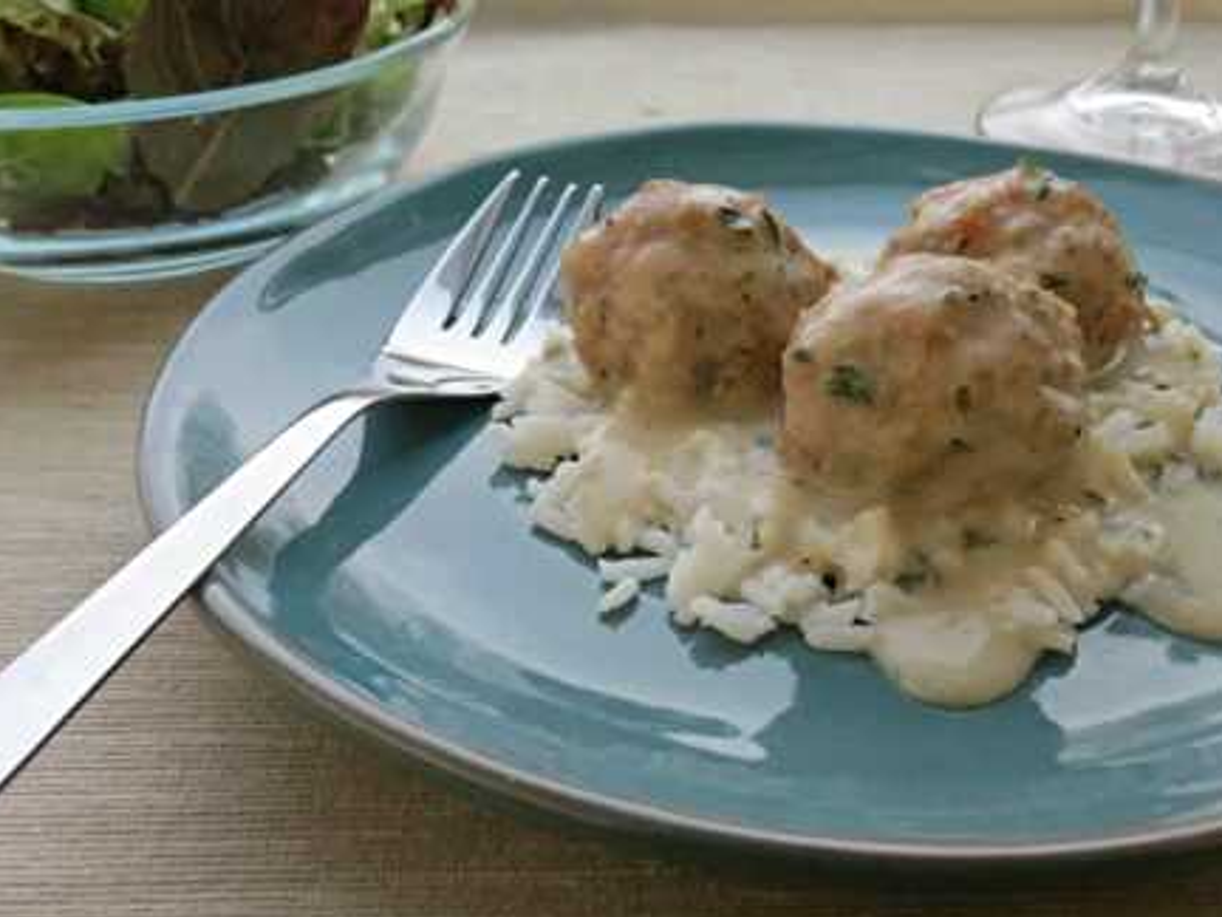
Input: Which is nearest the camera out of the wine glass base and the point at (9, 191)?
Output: The wine glass base and the point at (9, 191) differ in depth, and the closer of them is the point at (9, 191).
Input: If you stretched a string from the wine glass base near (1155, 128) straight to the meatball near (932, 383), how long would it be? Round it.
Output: The straight-line distance between the wine glass base near (1155, 128) and the meatball near (932, 383) is 0.24 m.
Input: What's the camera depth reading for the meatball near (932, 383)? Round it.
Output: The meatball near (932, 383) sits 0.38 m from the camera.
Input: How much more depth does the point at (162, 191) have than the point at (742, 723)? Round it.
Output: The front-to-back separation from the point at (742, 723) back to the point at (162, 191) is 0.14 m.
